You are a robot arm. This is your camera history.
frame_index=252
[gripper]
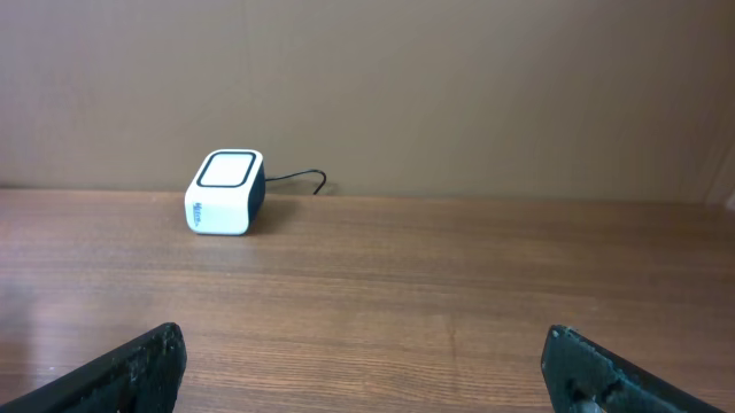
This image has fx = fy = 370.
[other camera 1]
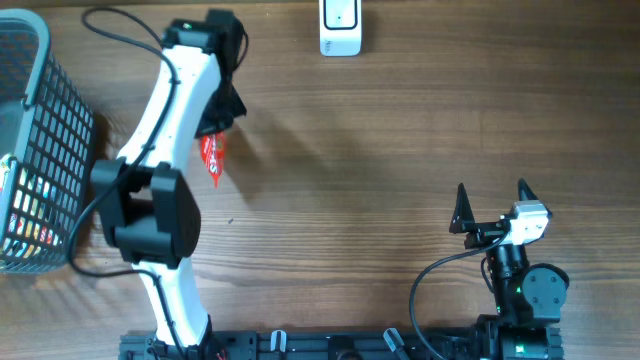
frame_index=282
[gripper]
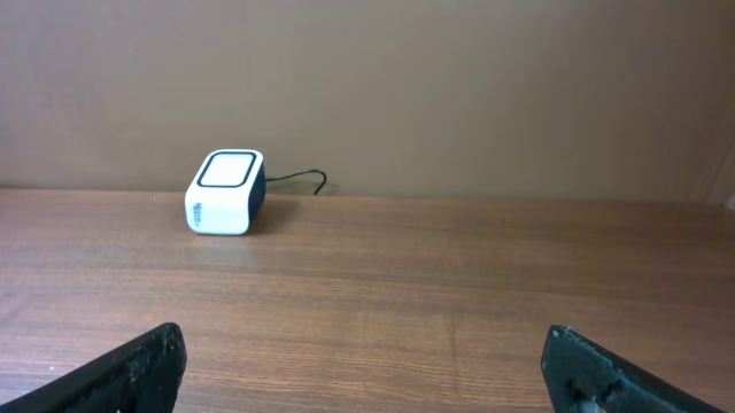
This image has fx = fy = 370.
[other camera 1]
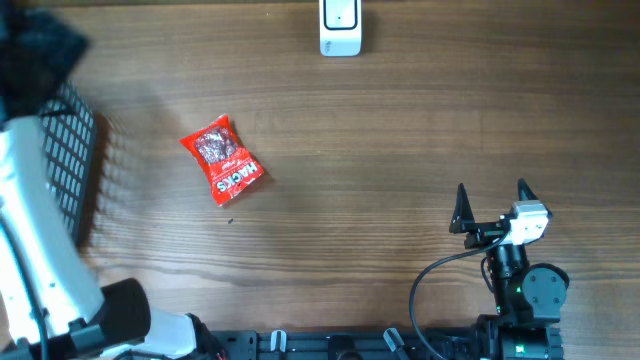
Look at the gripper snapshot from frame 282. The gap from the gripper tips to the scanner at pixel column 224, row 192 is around 0.447 m.
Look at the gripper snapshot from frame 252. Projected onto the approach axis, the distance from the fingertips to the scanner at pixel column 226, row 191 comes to 0.389 m.
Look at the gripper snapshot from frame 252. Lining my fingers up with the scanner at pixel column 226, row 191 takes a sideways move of 0.187 m left.
